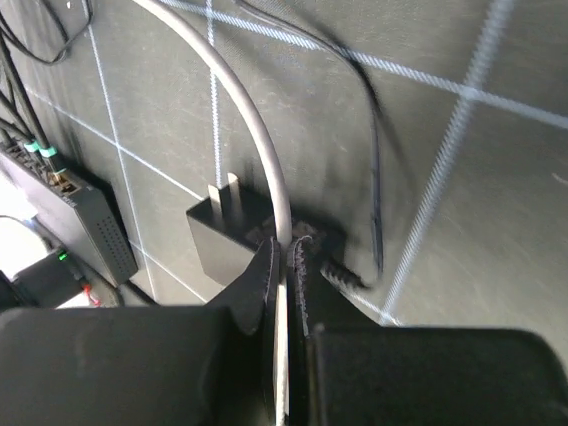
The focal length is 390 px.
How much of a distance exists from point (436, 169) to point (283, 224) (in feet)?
0.18

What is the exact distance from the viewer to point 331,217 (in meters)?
0.17

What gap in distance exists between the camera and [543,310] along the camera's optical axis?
0.425 ft

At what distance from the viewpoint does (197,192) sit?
24.0 centimetres

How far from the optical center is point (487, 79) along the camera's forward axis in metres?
0.11

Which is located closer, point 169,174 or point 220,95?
point 220,95

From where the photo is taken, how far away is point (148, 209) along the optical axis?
29.9 cm

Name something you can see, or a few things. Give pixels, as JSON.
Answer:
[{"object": "white cable", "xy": [254, 134]}]

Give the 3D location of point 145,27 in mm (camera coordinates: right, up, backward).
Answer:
(-69, 93, -194)

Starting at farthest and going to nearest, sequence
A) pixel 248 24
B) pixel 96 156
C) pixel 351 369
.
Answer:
pixel 96 156, pixel 248 24, pixel 351 369

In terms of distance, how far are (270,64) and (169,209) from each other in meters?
0.15

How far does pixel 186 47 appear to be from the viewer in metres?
0.18

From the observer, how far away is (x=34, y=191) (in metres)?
0.39

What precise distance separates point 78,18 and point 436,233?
0.23m

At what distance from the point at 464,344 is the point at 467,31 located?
0.10 metres

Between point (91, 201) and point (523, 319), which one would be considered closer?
point (523, 319)

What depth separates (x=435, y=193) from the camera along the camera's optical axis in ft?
0.44

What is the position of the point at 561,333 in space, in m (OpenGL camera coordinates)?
(0.093, -0.040, -0.129)
